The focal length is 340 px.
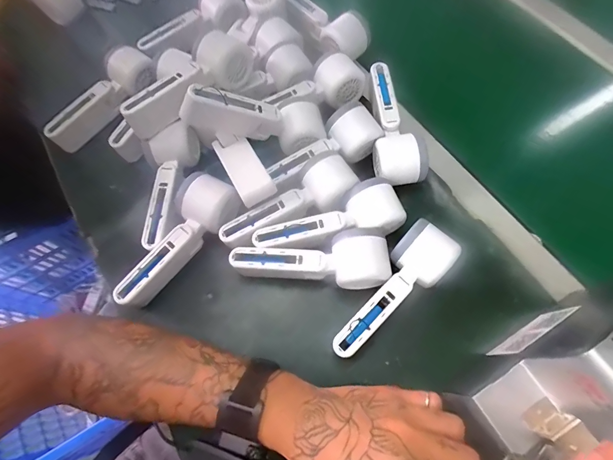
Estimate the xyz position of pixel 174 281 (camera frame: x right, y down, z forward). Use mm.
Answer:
(-151, 58, 388)

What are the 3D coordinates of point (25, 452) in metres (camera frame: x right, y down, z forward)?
(-0.559, 0.441, 0.672)

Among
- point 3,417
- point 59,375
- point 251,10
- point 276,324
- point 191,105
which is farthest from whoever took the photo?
point 251,10

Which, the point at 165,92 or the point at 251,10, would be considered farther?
the point at 251,10

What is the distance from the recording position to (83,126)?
0.450 meters

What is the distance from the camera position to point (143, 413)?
0.286 metres

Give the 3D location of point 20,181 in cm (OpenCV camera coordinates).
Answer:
(-45.9, -7.9, 54.3)

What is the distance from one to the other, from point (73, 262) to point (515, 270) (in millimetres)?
981

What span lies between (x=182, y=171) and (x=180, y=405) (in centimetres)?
25.6

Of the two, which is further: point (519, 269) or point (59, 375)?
point (519, 269)

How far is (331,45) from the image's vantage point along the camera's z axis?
1.535 ft

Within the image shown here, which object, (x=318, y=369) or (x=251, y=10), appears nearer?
(x=318, y=369)

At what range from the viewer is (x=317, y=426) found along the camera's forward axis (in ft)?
0.843

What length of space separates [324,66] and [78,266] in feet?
2.794

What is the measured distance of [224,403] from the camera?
0.270m

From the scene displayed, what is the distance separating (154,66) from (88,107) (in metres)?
0.099

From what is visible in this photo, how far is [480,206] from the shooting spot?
412 millimetres

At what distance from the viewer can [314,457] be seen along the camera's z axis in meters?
0.249

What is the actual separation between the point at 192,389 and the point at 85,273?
848 mm

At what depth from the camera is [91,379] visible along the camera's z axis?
11.24 inches

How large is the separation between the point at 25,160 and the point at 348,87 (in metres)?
0.473

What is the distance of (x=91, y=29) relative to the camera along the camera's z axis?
548 millimetres

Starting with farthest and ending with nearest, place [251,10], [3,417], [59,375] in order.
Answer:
[251,10]
[59,375]
[3,417]
